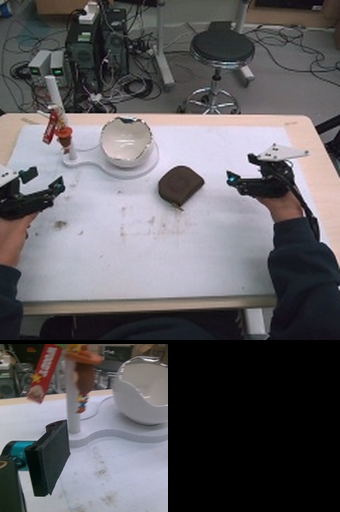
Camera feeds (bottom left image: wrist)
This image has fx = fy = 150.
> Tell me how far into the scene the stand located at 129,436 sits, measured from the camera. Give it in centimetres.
25.4 centimetres or so.
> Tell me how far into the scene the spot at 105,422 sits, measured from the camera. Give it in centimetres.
27.8 centimetres or so.
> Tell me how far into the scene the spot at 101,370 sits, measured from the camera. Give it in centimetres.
105.2 centimetres or so.
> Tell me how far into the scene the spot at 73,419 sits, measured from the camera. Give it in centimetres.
23.9 centimetres or so.
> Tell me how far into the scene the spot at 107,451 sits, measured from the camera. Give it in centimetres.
23.6 centimetres or so.
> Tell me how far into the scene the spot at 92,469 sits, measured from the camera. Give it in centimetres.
20.8 centimetres or so.
